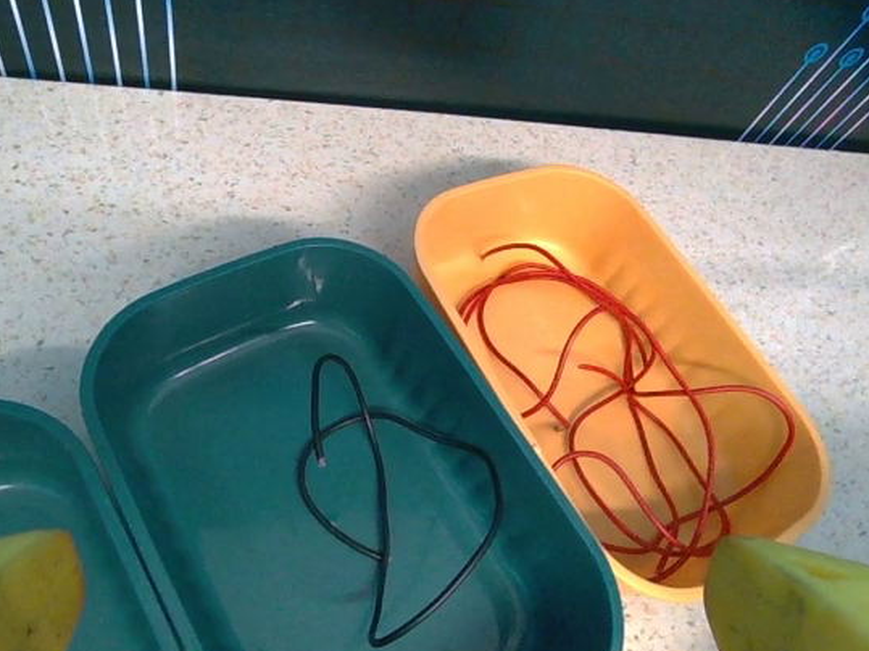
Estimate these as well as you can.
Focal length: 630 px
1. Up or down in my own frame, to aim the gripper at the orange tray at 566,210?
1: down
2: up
1
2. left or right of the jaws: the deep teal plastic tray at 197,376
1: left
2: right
1
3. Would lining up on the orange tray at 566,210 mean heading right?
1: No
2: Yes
2
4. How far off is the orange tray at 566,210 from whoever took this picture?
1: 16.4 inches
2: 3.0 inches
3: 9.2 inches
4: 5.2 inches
1
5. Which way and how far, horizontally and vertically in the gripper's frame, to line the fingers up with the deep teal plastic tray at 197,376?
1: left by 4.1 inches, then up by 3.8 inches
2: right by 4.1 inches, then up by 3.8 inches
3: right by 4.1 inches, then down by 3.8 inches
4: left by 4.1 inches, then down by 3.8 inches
4
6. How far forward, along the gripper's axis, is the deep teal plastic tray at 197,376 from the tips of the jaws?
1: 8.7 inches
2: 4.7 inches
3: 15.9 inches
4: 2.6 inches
1
